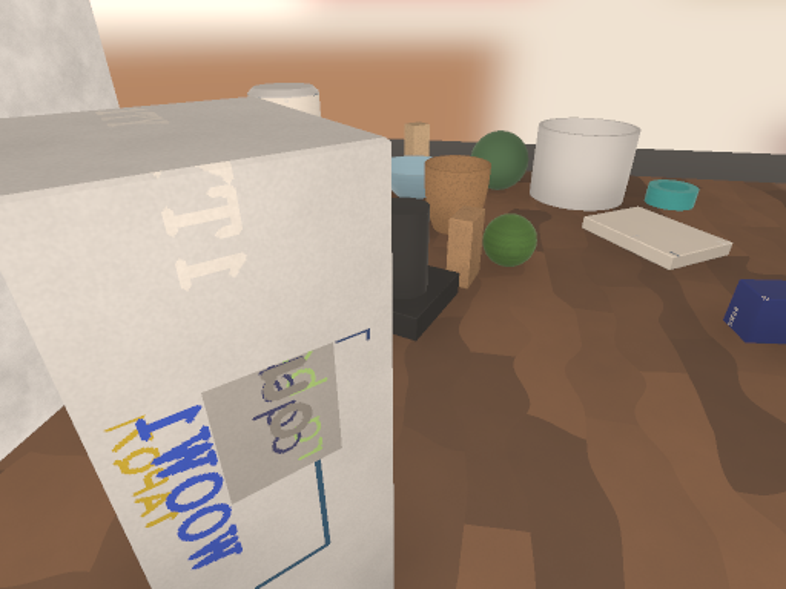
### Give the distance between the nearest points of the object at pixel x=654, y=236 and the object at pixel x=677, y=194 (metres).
0.047 m

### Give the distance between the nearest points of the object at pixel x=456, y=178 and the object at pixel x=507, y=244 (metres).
0.040 m

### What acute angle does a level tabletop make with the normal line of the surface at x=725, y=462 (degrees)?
90 deg

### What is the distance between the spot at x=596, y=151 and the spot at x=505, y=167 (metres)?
0.094 m

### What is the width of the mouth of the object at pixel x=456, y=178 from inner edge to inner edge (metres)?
0.057 m

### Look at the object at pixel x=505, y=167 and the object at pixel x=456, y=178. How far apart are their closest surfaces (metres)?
0.075 m

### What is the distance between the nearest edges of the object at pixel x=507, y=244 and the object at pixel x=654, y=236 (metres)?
0.092 m

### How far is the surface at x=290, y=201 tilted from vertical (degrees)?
0 deg

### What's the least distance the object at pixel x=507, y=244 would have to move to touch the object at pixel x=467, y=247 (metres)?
0.007 m

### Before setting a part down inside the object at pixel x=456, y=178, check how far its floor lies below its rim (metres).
0.055 m

